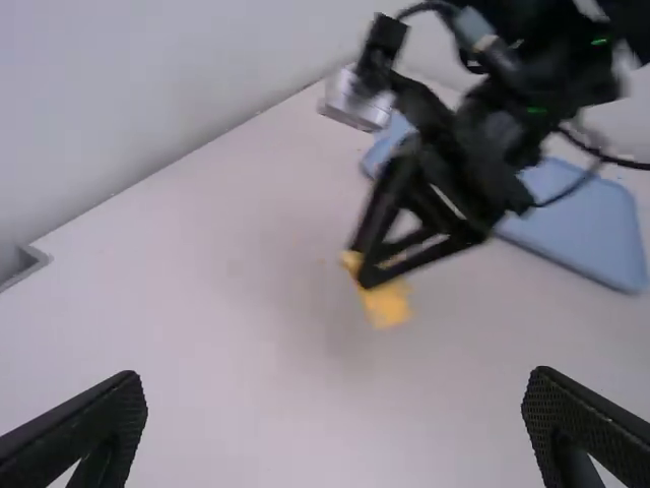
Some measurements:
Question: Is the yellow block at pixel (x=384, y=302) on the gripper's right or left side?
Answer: Right

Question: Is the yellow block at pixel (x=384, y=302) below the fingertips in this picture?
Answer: No

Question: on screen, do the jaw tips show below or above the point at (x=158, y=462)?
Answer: Above

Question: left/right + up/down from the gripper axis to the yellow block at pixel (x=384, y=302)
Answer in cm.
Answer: 3.1cm to the right / 6.7cm down

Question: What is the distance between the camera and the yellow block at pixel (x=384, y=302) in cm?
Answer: 24.7cm

